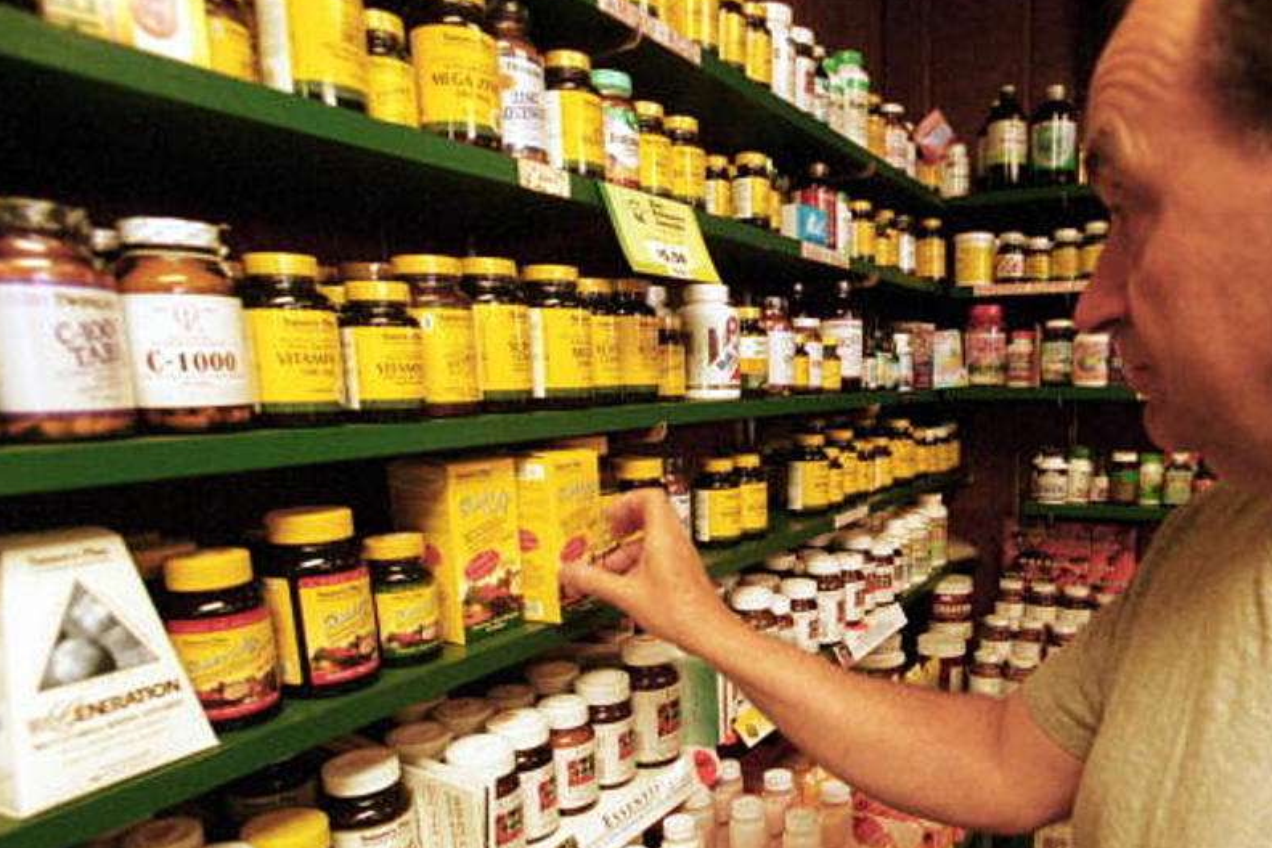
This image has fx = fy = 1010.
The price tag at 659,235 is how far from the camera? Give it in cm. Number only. 83.9
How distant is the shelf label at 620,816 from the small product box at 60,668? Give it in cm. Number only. 46.7
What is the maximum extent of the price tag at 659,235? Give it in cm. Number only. 12.6
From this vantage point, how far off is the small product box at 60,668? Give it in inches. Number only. 21.1
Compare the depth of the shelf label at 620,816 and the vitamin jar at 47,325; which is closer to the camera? vitamin jar
